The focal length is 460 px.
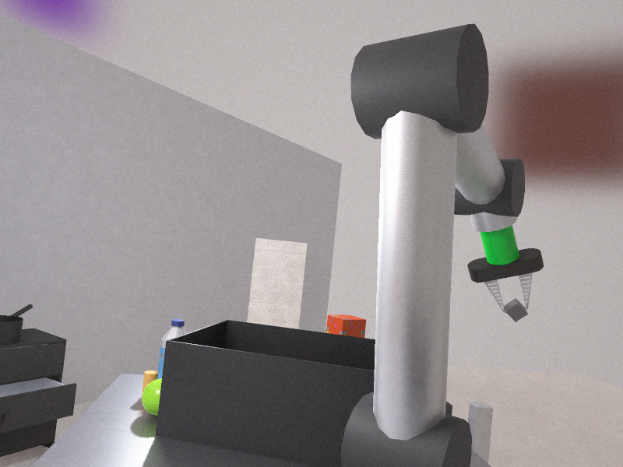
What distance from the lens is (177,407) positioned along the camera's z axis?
82.2 cm

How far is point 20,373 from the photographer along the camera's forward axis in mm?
1932

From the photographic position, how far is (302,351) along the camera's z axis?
3.557 feet

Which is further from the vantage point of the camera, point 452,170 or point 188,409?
point 188,409

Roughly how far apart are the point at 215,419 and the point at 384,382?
1.449 feet

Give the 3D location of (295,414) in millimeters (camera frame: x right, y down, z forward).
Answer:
(-27, 308, 783)

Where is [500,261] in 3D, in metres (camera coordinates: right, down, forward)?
(0.347, 0.051, 0.846)

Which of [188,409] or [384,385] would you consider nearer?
[384,385]

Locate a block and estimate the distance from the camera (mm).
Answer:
(515, 310), 892 mm

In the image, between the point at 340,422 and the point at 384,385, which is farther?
the point at 340,422

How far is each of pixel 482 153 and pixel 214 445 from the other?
2.132 feet

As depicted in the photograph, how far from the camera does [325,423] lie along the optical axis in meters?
0.77

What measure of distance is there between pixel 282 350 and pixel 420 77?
806 millimetres

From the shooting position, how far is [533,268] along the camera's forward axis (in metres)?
0.84

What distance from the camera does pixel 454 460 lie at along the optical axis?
470mm

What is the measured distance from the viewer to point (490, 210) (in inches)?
31.53

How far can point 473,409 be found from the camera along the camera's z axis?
213.4 cm

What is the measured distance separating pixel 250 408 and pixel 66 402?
5.113 feet
